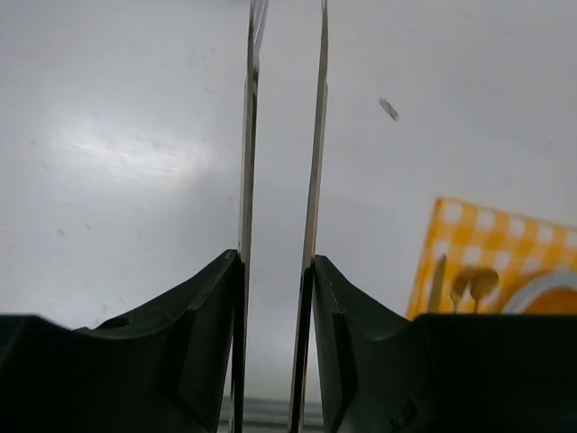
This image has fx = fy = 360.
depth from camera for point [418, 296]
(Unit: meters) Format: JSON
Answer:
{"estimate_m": 0.463}
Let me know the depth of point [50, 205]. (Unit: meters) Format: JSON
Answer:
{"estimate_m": 0.357}
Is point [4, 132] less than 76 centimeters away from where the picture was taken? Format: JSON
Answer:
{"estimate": true}
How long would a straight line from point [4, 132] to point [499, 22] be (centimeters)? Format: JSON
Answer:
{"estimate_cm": 58.6}
